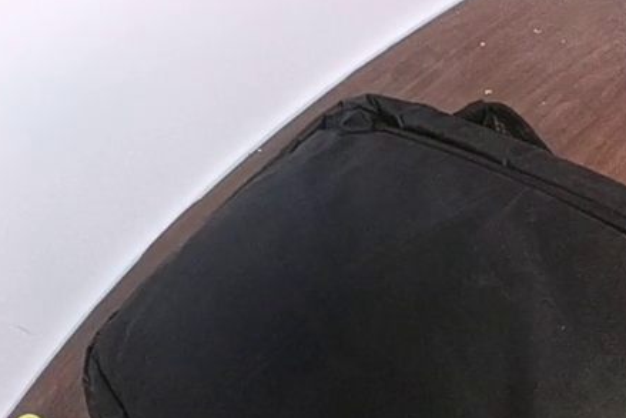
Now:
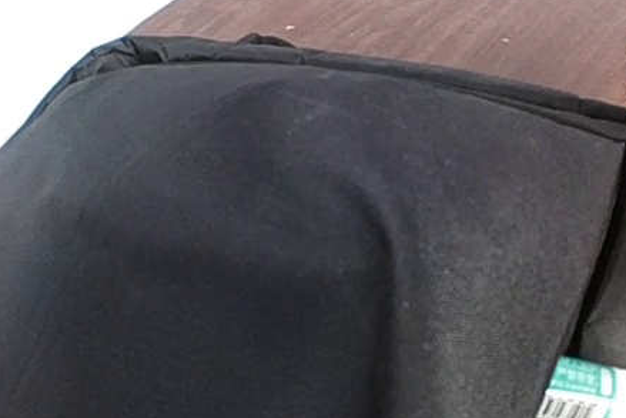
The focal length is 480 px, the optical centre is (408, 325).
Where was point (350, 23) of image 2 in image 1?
[542, 90]
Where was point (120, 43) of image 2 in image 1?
[337, 110]
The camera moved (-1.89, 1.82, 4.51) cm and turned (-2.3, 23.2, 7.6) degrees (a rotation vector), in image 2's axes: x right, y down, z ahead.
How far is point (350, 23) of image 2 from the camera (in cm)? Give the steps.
Match in image 1: (542, 90)
Lens distortion: too large to triangulate
Depth by eye ≈ 33.0 cm
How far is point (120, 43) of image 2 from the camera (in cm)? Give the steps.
Match in image 1: (337, 110)
Lens distortion: too large to triangulate
Depth by eye ≈ 21.5 cm
